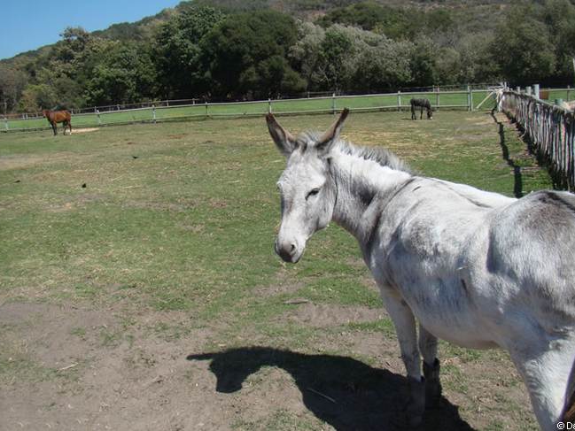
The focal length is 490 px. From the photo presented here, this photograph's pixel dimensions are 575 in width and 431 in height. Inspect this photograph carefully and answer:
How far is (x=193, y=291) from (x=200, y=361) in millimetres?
1687

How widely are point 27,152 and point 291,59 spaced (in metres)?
42.2

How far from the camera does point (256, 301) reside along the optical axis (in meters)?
5.70

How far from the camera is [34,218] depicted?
10221mm

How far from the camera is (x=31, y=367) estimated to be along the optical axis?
4645 millimetres

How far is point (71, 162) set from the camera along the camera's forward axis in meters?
18.0

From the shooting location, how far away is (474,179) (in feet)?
35.2

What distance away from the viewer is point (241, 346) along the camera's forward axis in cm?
470

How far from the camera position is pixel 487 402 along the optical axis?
359 cm

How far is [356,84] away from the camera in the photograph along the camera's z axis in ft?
167

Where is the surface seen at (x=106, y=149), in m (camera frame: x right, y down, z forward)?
(-7.96, -2.93, 21.60)

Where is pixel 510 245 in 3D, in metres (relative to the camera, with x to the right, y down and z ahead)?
(1.05, 0.14, 2.26)

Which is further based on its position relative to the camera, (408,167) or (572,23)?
(572,23)

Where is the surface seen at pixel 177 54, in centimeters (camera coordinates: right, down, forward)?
(-1363, -2003, 6065)

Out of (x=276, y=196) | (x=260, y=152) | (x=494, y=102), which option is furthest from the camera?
(x=494, y=102)

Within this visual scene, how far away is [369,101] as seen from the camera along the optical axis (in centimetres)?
3894

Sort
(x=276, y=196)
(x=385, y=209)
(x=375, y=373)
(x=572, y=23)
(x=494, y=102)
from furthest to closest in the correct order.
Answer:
(x=572, y=23) > (x=494, y=102) > (x=276, y=196) > (x=375, y=373) > (x=385, y=209)

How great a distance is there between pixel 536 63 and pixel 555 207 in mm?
52145

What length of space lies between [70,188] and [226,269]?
8.09 metres

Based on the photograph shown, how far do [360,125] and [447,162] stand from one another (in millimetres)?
12601

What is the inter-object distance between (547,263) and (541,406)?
2.15 ft

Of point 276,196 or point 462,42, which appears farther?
point 462,42

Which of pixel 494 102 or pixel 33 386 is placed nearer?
pixel 33 386
